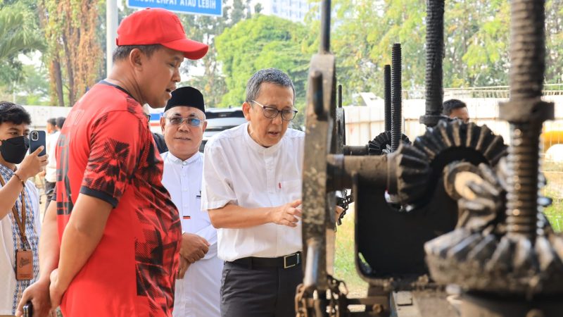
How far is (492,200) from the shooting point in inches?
42.1

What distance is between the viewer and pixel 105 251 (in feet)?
7.74

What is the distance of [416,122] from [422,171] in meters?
14.4

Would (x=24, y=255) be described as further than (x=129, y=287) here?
Yes

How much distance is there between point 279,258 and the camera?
325 cm

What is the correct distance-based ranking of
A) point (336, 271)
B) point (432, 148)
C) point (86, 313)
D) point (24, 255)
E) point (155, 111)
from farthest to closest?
point (155, 111), point (336, 271), point (24, 255), point (86, 313), point (432, 148)

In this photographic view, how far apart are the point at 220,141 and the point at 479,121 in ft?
32.3

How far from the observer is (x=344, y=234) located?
33.3ft

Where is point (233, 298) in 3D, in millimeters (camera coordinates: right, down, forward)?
(-223, 645, 3283)

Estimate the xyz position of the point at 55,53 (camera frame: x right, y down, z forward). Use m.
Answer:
(-11.18, -5.18, 35.25)

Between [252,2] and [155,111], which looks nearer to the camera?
[155,111]

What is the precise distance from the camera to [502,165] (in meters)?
1.13

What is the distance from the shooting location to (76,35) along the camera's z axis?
1416 inches

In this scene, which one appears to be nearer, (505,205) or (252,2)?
(505,205)

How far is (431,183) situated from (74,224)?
50.4 inches

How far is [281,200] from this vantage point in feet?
10.9

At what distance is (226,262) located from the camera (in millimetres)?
3369

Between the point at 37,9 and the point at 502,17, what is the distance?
24.7m

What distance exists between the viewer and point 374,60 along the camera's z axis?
27.7 metres

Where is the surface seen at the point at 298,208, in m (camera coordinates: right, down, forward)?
(0.07, 0.20, 2.80)

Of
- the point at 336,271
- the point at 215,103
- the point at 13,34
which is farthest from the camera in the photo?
the point at 215,103

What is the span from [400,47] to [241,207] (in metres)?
0.99

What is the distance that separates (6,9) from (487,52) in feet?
59.5
